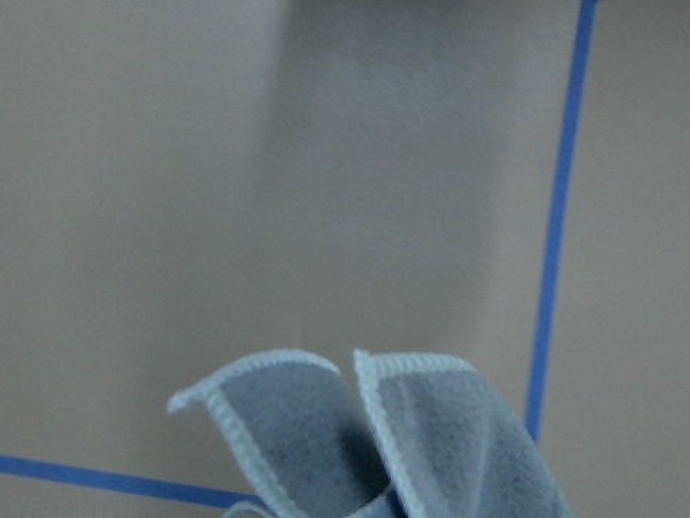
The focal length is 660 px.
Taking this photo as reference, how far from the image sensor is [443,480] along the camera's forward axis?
157 mm

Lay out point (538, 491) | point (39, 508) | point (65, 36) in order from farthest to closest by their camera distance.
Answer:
point (65, 36) → point (39, 508) → point (538, 491)

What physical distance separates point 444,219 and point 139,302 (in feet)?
0.634

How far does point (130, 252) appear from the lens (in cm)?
41.1

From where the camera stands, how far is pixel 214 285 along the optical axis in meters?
0.409

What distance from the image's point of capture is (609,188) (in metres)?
0.414

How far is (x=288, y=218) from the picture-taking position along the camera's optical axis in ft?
1.353

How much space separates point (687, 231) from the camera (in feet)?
1.348

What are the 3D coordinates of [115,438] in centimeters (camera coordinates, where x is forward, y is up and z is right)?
(40.0, -10.6, -13.6)

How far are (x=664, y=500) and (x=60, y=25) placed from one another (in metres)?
0.477

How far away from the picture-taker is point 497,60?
0.422 metres

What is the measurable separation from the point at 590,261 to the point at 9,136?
1.210 feet

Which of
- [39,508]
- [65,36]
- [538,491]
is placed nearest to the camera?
[538,491]

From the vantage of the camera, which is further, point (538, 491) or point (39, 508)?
point (39, 508)

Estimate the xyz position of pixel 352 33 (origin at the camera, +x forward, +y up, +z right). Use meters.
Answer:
(0.424, 0.145, 0.005)

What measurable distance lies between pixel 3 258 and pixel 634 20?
426 mm

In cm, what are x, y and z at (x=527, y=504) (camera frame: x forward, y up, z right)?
(17.5, -6.5, 4.9)

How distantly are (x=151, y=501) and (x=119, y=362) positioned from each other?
3.29 inches

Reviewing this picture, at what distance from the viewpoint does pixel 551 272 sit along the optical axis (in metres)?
0.409

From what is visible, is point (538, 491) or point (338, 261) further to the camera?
point (338, 261)

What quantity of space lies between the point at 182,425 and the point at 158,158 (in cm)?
16.4

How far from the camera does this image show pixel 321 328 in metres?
0.406
